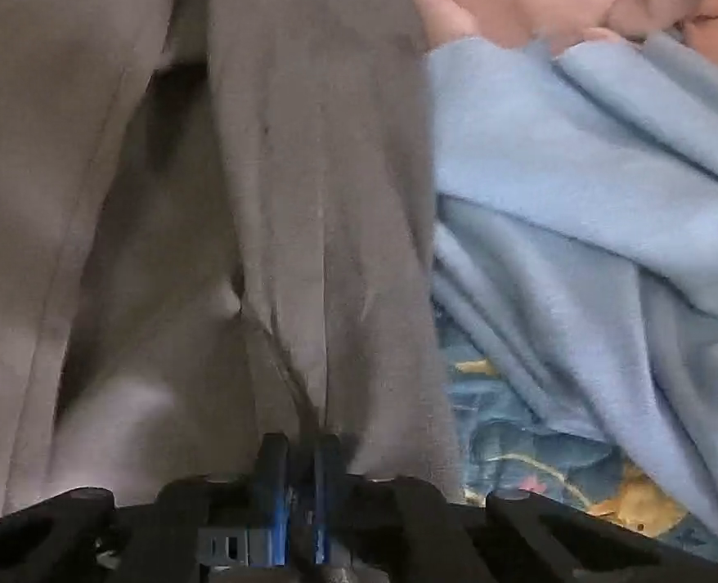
Query: Is the spot at column 436, row 190 less than 4 inches away from where the picture was taken?
Result: Nope
Query: Say the depth of the spot at column 361, row 141. (in inches) Digits only.
Result: 7.2
Query: Tell me the distance from the viewpoint to the spot at column 298, row 128. (in inches) Digits only.
Result: 7.0
Query: From the camera's point of view, is the spot at column 154, row 151 more than 3 inches away?
Result: Yep
Query: How far is the spot at column 412, row 409 from me, looking through this camera? (in inches) Digits only.
Result: 5.2
Query: Kindly provide the distance between the spot at column 436, row 190 and the spot at column 298, row 128. (in inches) Digits only.
Result: 2.1
Query: Depth of the spot at column 86, row 481 from the viewer? (in inches) Digits only.
Result: 5.7
